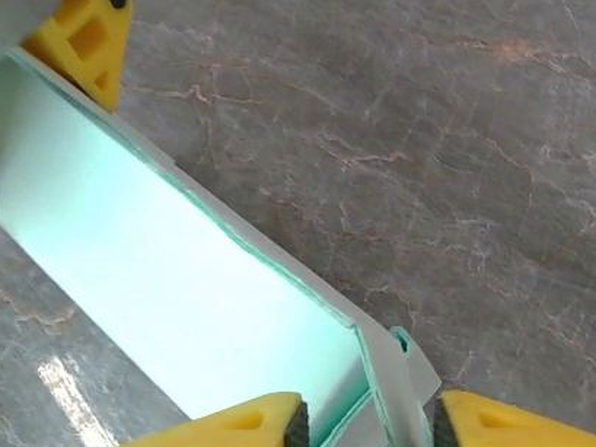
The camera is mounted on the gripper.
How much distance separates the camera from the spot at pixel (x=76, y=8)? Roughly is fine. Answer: about 15cm
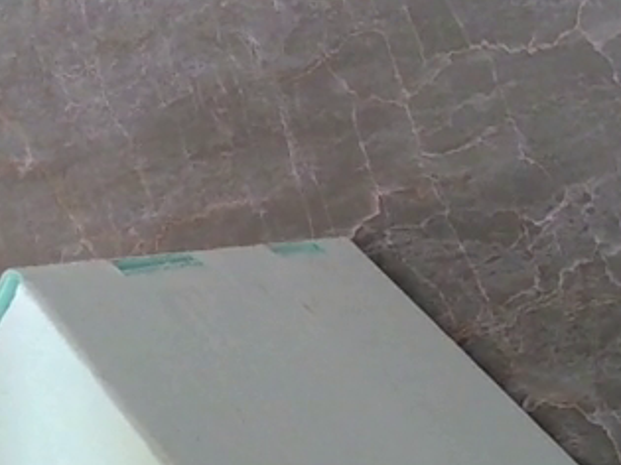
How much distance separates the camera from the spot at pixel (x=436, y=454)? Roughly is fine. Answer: about 13cm
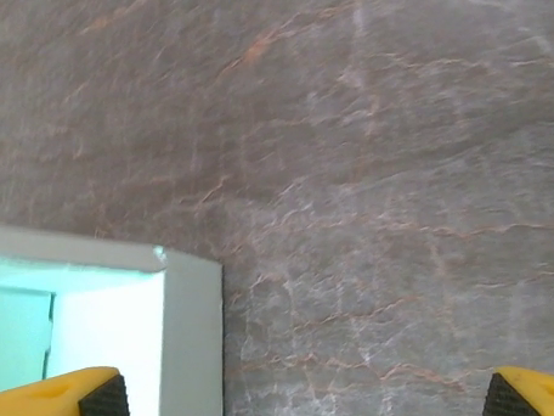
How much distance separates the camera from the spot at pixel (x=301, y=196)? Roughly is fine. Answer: about 22cm
